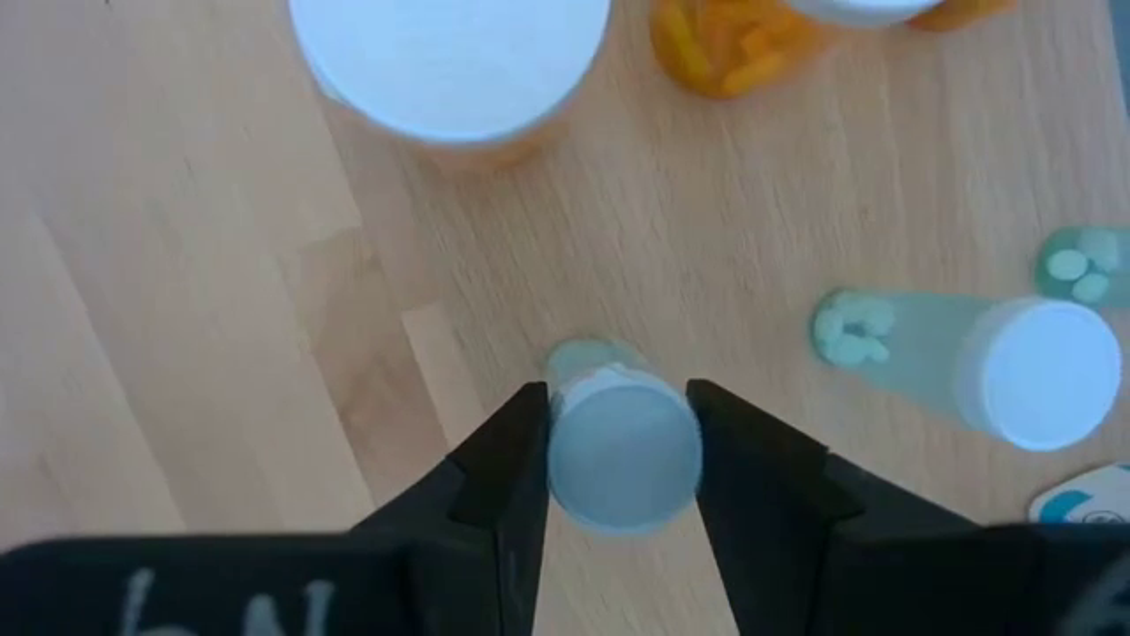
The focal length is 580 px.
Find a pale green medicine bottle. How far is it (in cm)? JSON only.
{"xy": [1007, 364], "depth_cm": 9.8}
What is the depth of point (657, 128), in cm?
14.8
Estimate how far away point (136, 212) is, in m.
0.275
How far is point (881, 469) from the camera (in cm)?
16.5
